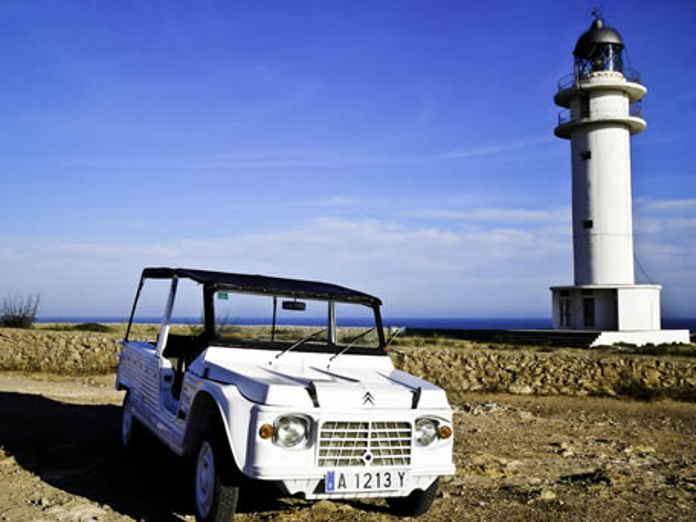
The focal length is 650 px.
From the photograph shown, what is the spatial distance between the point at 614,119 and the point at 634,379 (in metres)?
18.4

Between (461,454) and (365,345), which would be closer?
(365,345)

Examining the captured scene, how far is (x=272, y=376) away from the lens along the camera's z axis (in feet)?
18.0

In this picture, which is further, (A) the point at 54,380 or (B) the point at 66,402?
(A) the point at 54,380

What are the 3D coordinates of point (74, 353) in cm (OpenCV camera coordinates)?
(-856, 289, 2013)

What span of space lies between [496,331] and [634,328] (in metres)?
6.29

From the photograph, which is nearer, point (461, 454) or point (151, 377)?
point (151, 377)

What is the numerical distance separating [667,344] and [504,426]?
19945mm

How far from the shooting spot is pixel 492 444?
379 inches

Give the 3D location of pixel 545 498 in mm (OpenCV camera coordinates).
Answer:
(1932, 2325, 6406)

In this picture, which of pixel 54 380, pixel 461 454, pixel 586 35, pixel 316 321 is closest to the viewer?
pixel 316 321

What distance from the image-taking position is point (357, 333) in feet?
22.8

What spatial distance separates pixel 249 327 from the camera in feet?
20.0

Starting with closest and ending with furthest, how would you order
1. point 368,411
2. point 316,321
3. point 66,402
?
point 368,411
point 316,321
point 66,402

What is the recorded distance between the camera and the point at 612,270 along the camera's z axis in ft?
104

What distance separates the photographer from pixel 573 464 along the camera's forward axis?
838 centimetres

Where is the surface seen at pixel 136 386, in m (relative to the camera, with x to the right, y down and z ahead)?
(-2.49, 1.48, 7.60)

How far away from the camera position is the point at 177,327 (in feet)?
27.3

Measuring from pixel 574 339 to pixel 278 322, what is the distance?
25041 mm

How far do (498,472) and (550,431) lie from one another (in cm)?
394

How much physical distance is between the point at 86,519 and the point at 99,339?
1627 cm

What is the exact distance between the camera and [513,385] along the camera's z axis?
1801 centimetres

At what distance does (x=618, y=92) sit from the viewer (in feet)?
108
